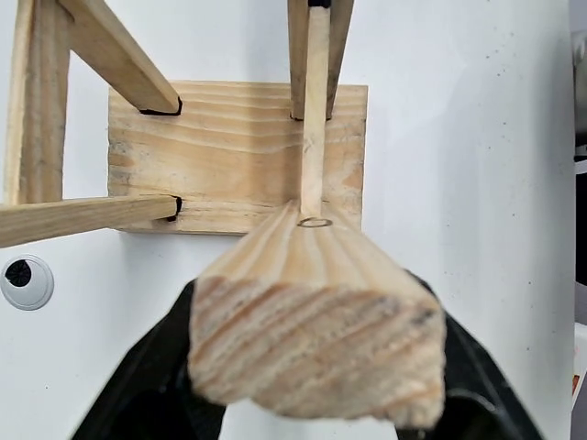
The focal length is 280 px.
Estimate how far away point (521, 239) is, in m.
0.275
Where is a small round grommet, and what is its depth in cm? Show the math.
Pixel: (20, 280)
Edges: (27, 255), (27, 310)
Size in pixels = 310 - 255 = 55 px
True size ≈ 5.7 cm
Depth = focal length × true size / size in pixels = 280 × 5.7 / 55 = 29.0 cm
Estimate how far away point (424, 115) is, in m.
0.267
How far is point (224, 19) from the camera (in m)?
0.261
